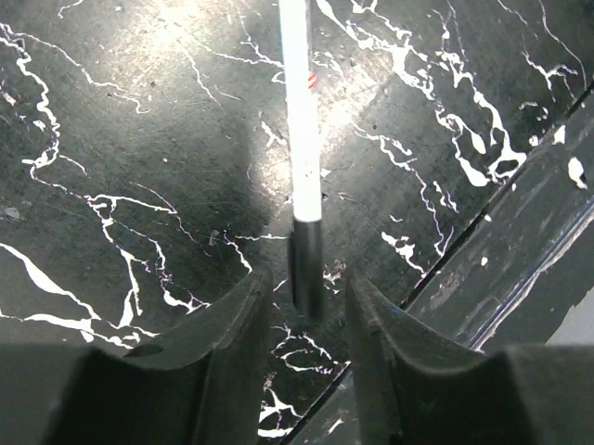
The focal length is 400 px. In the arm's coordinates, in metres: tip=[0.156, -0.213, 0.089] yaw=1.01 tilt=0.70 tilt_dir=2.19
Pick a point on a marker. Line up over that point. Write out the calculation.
Marker: pixel (294, 59)
Where the gripper would land: (266, 227)
Offset right in the picture ≈ 0.014 m
Offset up in the picture ≈ 0.085 m
Picture right, in the arm's axes = (cos(yaw), sin(yaw)) = (cos(1.01), sin(1.01)) = (0.532, 0.847)
Picture up, in the arm's axes = (-sin(yaw), cos(yaw)) = (-0.847, 0.532)
Move = offset right · picture right + offset up · picture up = 0.014 · (0.532, 0.847) + 0.085 · (-0.847, 0.532) = (-0.065, 0.057) m
Goal = tip + move = (0.156, -0.213) + (-0.065, 0.057) = (0.091, -0.156) m
Length of the move = √((-0.065)² + 0.057²) = 0.086 m
Lined up already (within 0.02 m)? 0.086 ≥ 0.02, so no
